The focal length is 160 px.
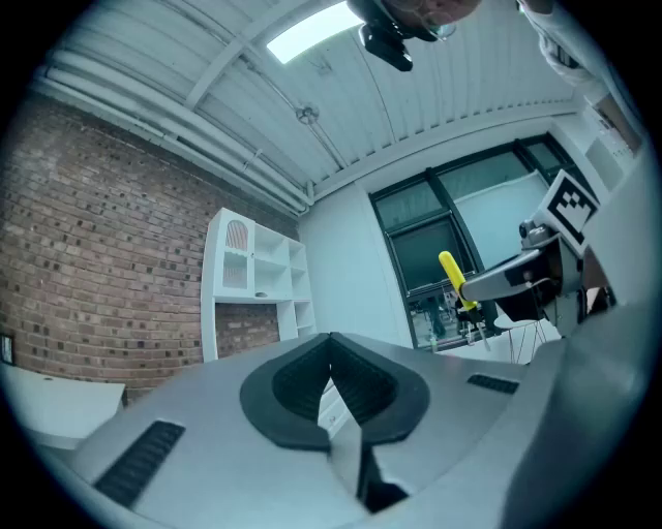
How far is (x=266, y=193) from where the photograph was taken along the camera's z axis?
1712mm

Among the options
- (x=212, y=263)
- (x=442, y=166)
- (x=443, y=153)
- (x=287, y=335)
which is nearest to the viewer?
(x=212, y=263)

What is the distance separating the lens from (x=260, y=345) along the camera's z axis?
1.240 meters

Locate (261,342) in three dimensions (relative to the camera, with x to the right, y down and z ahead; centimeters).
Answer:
(-62.6, 75.0, 125.6)

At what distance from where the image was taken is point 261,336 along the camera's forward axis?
1.285m

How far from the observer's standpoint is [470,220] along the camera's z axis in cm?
149.5

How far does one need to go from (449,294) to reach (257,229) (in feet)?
7.123

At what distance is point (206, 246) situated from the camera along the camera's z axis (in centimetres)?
101.8

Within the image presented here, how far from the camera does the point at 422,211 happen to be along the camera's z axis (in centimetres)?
186.0

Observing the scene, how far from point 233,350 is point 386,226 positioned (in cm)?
220.6

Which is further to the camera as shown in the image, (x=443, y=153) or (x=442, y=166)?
(x=442, y=166)

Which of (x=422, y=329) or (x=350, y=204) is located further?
(x=350, y=204)

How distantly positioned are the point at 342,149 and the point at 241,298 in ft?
6.636

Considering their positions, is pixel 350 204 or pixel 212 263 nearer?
pixel 212 263

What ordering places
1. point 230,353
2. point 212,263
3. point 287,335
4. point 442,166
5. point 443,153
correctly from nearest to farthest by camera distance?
point 212,263 → point 230,353 → point 287,335 → point 443,153 → point 442,166

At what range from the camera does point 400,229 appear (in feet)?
6.122

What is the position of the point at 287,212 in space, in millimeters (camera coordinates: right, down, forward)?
(-644, -726, 2239)

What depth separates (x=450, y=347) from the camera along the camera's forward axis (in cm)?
141.5

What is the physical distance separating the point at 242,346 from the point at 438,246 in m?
2.314

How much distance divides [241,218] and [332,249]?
1.143m

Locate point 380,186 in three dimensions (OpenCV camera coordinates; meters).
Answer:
(0.734, -1.087, 2.099)

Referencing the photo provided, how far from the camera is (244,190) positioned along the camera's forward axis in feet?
5.312

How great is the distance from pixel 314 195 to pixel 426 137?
1733 millimetres
